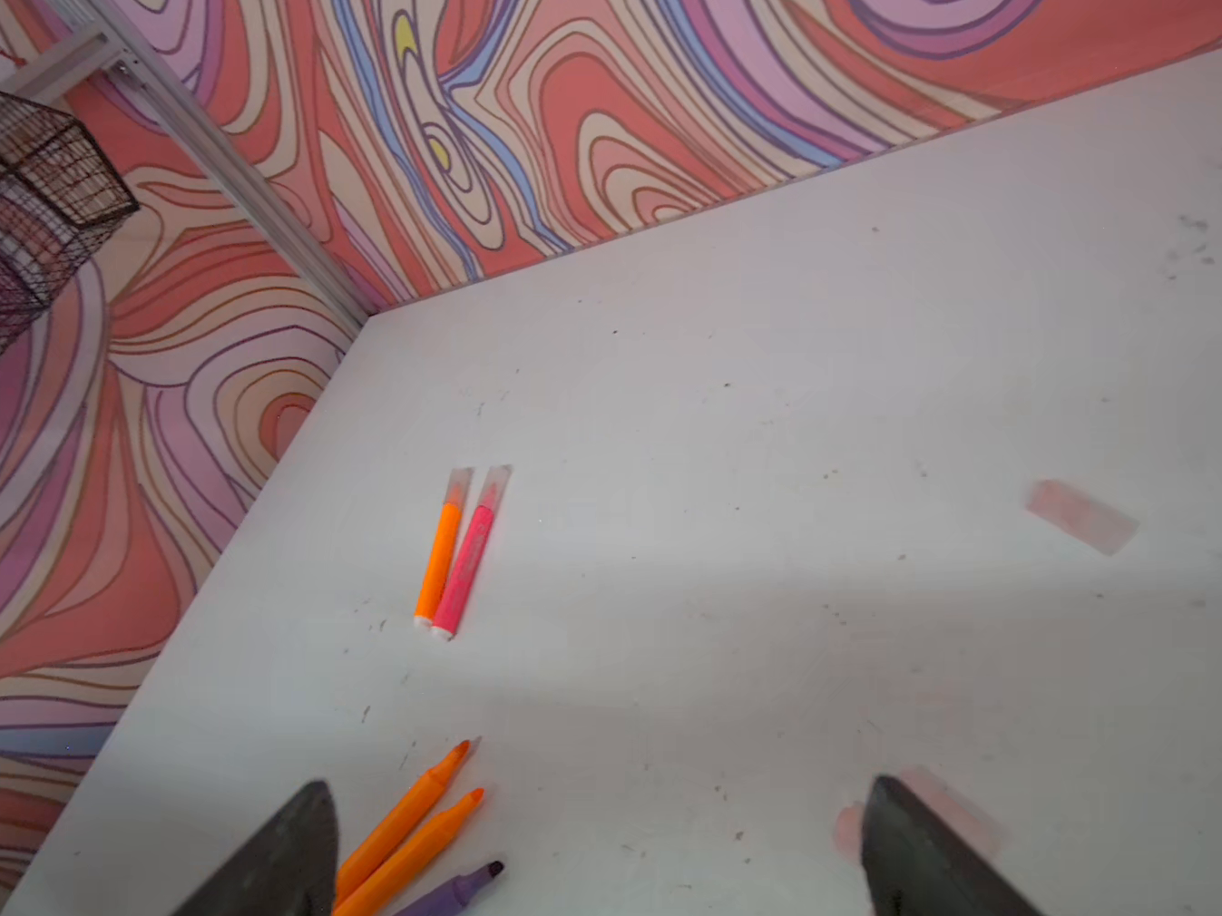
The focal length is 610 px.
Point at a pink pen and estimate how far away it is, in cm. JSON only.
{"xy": [453, 604], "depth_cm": 43.8}
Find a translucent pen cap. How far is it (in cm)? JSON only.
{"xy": [501, 472], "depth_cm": 50.9}
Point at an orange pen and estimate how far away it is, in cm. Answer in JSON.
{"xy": [422, 849], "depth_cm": 33.5}
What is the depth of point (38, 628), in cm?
58.0
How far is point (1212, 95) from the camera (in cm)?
38.9
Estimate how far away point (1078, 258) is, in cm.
36.7
